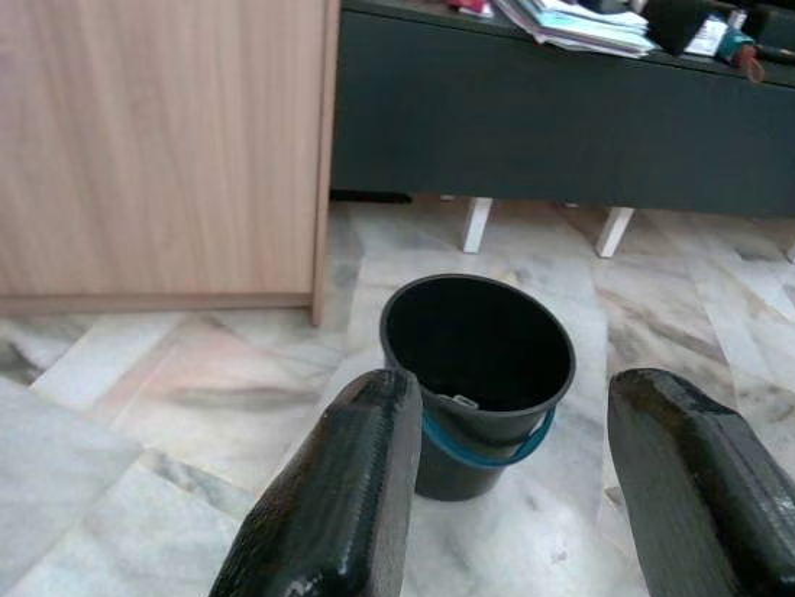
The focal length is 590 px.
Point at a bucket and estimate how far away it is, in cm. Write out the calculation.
Location: (465, 325)
Edge pixels: (460, 275), (505, 467)
Size in pixels = sqrt((505 - 460)^2 + (467 - 275)^2) = 197 px
Physical size: about 29.9 cm
Depth = focal length * physical size / size in pixels = 590 * 29.9 / 197 = 89.5 cm
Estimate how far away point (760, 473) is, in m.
0.066
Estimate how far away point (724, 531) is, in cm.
6.2
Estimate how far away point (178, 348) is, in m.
1.016
